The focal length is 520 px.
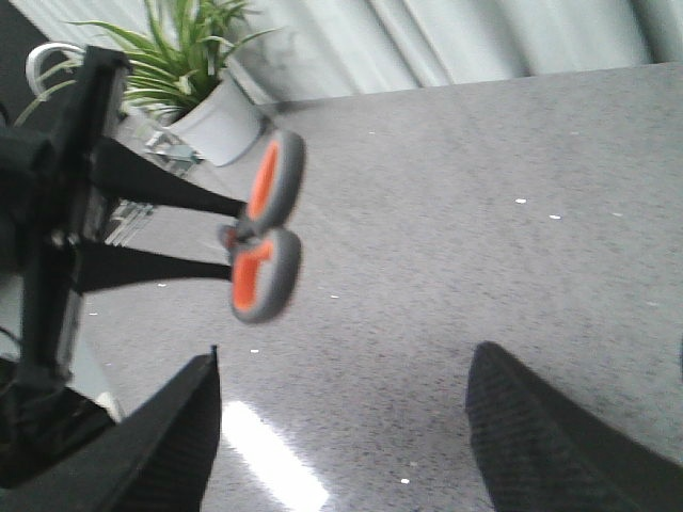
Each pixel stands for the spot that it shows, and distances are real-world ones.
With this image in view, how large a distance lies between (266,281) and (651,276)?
0.315 metres

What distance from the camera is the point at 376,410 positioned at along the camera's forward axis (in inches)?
17.49

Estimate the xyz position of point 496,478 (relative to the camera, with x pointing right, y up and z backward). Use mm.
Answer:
(29, -44, -100)

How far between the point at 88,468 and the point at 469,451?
1.128ft

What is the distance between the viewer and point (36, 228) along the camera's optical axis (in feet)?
0.748

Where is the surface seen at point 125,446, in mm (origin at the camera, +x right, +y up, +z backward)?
(-33, -30, -78)

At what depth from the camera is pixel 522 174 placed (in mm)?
541

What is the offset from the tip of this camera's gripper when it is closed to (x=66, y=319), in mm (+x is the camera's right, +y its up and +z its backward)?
(-123, -1, -114)

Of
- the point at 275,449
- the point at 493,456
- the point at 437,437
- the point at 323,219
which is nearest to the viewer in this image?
the point at 493,456

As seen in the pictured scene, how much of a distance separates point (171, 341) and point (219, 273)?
50.3 cm

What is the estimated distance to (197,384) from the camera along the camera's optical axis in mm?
97

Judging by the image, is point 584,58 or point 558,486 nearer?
point 558,486

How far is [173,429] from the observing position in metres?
0.085

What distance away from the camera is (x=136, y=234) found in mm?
1146

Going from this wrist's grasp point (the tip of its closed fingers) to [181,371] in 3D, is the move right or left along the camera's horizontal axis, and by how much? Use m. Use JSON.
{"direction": "left", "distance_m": 0.032}

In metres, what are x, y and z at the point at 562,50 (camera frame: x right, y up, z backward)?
(0.256, 0.229, -0.620)

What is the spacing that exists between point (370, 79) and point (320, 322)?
0.497 meters

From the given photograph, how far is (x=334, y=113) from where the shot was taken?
960 millimetres

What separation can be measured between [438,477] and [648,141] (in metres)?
0.345

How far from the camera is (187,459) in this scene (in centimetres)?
9.1

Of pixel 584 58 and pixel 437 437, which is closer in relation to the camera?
pixel 437 437

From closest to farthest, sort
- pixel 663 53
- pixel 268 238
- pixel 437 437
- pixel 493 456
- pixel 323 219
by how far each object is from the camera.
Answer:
pixel 493 456, pixel 268 238, pixel 437 437, pixel 663 53, pixel 323 219

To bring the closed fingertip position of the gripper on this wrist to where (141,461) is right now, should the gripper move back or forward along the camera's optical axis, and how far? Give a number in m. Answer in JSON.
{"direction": "back", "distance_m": 0.044}

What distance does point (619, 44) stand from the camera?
0.557 metres

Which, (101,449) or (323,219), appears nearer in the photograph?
(101,449)

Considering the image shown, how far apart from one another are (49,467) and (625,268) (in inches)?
15.98

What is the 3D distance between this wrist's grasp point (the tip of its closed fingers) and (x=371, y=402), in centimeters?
35.2
